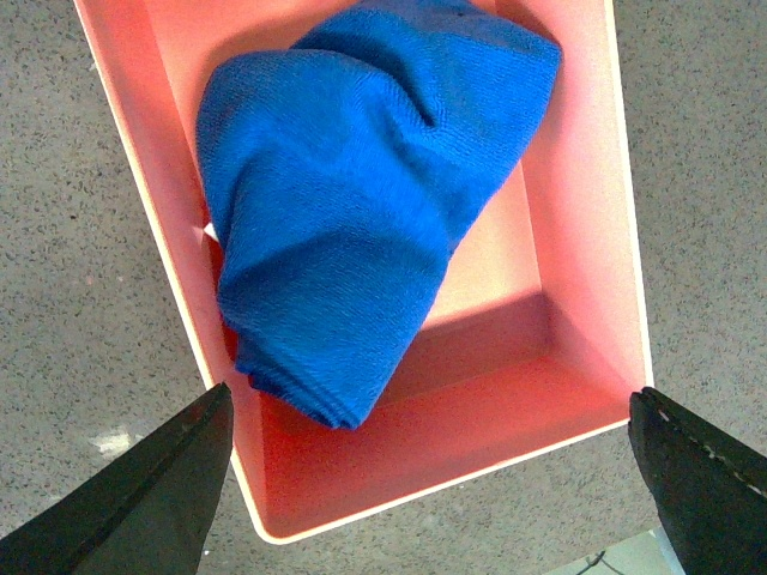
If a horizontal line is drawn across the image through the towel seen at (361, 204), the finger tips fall below it.
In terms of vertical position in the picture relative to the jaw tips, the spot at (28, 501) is further down.
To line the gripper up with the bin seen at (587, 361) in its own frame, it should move 13 cm right and 13 cm down.
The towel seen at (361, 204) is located 16 cm from the end effector's fingertips.
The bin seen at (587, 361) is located 26 cm from the end effector's fingertips.
